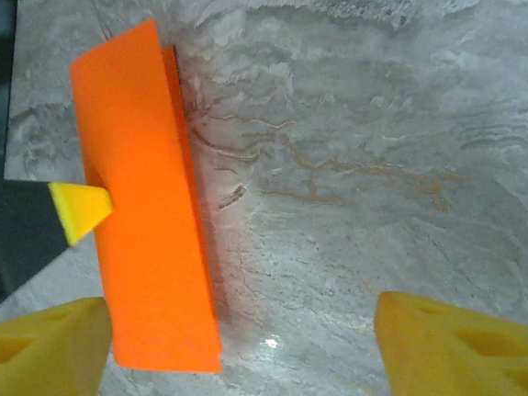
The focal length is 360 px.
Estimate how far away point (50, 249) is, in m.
0.18
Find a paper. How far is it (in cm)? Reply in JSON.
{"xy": [141, 202], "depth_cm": 21.0}
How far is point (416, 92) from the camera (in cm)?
13.3
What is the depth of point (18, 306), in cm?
50.6
